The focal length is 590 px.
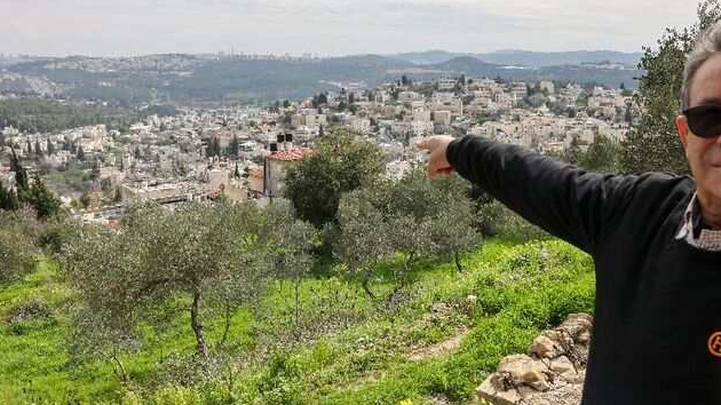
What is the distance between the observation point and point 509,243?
22.8 metres

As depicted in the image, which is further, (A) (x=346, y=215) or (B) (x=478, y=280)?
(A) (x=346, y=215)

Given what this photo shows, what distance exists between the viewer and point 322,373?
894 cm

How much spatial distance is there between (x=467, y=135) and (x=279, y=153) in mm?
46983

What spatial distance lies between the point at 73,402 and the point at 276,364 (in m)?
7.25

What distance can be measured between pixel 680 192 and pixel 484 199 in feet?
83.2

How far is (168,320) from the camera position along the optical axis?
47.0 feet

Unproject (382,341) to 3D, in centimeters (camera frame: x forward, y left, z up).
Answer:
(967, -37, -224)

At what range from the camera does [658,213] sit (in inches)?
67.9

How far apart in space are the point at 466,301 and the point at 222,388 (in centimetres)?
427

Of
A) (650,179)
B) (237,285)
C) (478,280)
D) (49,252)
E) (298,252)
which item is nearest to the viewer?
(650,179)

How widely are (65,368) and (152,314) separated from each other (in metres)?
3.96

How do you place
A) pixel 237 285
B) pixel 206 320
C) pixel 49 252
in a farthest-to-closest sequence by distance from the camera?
pixel 49 252 > pixel 206 320 > pixel 237 285

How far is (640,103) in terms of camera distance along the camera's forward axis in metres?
11.3

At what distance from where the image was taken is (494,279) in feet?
37.2

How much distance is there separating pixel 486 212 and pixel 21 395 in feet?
57.6

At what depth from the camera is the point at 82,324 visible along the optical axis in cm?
1405

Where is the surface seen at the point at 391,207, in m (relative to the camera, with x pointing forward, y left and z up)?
(22.58, -1.21, -0.19)

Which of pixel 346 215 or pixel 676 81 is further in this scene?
pixel 346 215

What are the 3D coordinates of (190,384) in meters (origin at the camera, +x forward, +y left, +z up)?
(11.26, 3.10, -3.35)

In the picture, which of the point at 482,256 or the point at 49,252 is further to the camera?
the point at 49,252

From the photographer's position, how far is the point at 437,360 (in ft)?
26.8

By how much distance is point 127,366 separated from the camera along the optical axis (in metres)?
15.9
